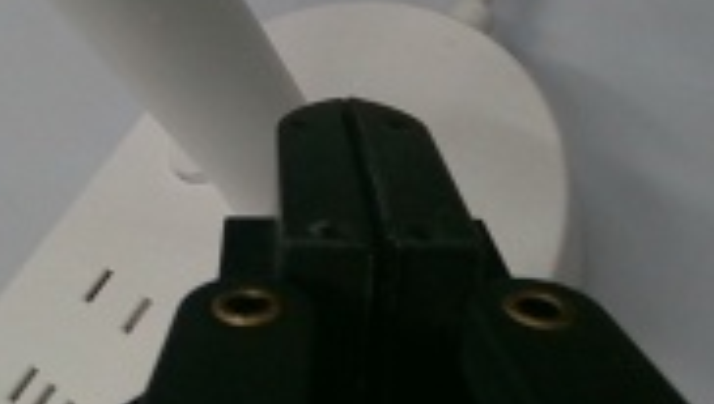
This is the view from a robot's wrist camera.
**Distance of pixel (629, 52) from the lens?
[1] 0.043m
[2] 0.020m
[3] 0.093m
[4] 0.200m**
4

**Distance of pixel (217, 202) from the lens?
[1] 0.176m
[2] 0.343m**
1

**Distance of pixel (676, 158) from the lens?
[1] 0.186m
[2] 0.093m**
1

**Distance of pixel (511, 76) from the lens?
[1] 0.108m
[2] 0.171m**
2

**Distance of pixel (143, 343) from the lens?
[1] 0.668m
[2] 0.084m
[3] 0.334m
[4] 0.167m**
4

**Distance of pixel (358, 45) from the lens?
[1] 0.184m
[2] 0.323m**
1

